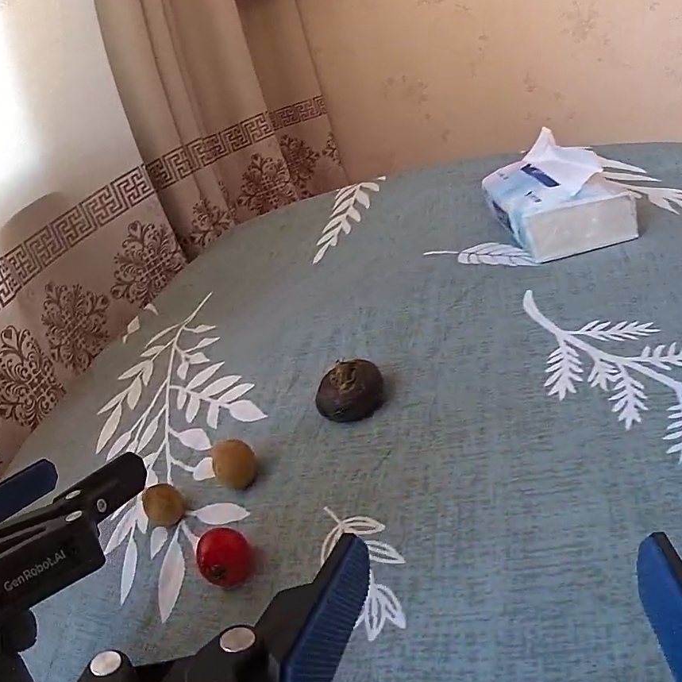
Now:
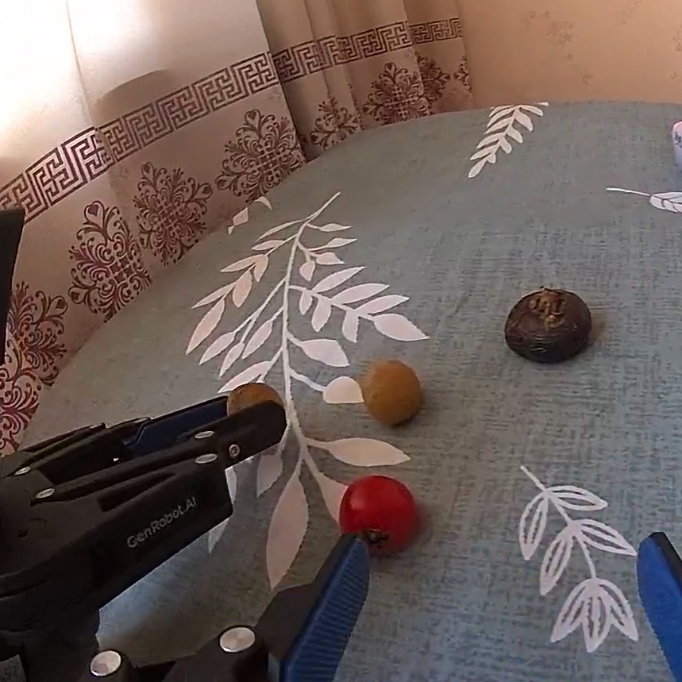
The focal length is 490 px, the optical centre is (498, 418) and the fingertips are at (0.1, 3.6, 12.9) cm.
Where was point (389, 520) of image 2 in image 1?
[228, 561]
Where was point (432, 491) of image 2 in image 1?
[263, 535]
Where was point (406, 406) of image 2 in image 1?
[244, 473]
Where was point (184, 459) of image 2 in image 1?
[57, 516]
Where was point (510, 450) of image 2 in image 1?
[318, 496]
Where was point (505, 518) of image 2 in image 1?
[311, 547]
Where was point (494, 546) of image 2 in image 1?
[303, 569]
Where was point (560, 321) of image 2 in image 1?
[351, 386]
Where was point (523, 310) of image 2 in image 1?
[326, 383]
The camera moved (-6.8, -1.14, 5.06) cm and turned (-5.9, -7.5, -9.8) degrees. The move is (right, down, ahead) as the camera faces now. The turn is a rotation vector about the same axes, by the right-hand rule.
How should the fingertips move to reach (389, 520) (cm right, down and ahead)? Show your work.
Match in image 1: (228, 561)
Lens distortion: too large to triangulate
Depth by eye ~ 16.1 cm
Right of the camera ~ -3.7 cm
Down from the camera ~ 3.5 cm
Offset = (right, down, depth) - fingertips = (-3.7, 3.5, 16.1) - (0.1, 3.6, 12.9) = (-3.8, -0.1, 3.2) cm
If I closed now, would that point be between the fingertips? no
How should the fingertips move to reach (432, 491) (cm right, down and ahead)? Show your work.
Match in image 1: (263, 535)
Lens distortion: too large to triangulate
Depth by eye ~ 18.8 cm
Right of the camera = (x - centre x) * depth / focal length = (432 - 498) * 18.8 / 490 = -2.5 cm
Down from the camera = (y - centre y) * depth / focal length = (491 - 418) * 18.8 / 490 = 2.8 cm
Offset = (right, down, depth) - fingertips = (-2.5, 2.8, 18.8) - (0.1, 3.6, 12.9) = (-2.6, -0.8, 5.9) cm
If I closed now, would that point be between the fingertips? no
